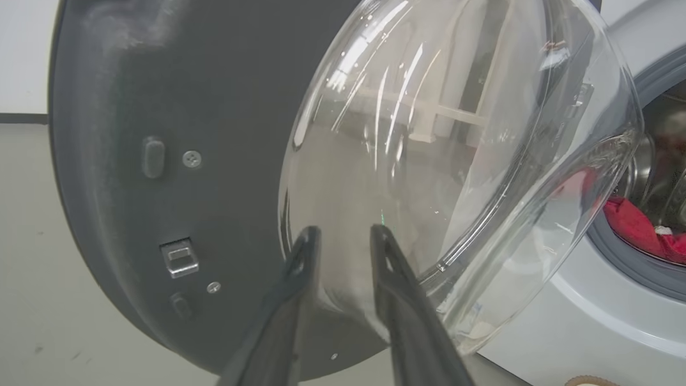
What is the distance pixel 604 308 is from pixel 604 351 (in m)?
0.077

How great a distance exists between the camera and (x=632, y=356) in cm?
44.8

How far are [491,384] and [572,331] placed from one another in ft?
0.613

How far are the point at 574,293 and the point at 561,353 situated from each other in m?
0.124

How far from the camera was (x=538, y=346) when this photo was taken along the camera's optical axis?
0.537 metres

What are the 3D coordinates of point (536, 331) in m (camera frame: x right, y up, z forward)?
(0.341, -0.244, 0.529)

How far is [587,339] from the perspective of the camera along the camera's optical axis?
48.1 cm

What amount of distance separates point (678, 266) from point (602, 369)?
0.683 feet

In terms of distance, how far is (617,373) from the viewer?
1.537 feet

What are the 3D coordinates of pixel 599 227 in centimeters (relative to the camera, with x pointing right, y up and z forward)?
(37.3, -5.0, 43.9)

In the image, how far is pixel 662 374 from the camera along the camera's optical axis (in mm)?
429

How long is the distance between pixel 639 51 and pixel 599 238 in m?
0.253

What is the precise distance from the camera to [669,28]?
12.96 inches

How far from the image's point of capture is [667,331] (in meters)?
0.417

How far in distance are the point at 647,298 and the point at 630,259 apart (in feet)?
0.214

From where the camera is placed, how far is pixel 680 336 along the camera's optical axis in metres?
0.408

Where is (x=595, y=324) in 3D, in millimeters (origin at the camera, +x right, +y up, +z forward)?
(397, -207, 465)

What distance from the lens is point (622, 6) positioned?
335mm
